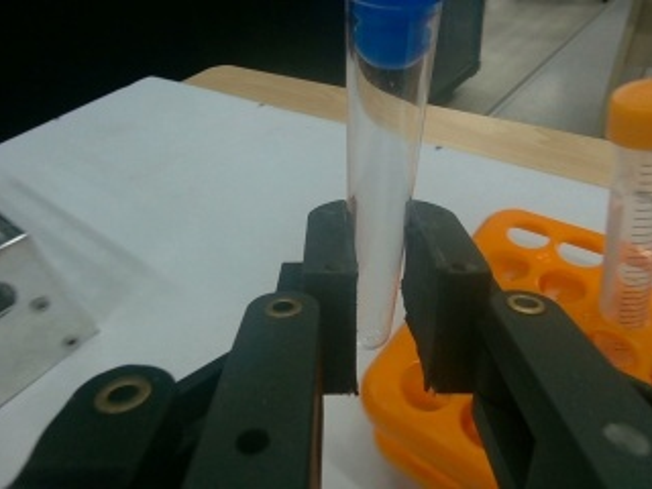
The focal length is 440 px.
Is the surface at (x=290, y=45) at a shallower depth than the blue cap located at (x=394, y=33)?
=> No.
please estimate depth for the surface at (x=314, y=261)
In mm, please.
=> 81 millimetres.
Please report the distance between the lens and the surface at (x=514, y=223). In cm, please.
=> 20 centimetres.
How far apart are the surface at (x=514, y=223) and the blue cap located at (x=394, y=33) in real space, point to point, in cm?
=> 16 centimetres.
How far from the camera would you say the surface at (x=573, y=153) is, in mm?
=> 354 millimetres.
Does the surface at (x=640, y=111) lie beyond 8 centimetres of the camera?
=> Yes.
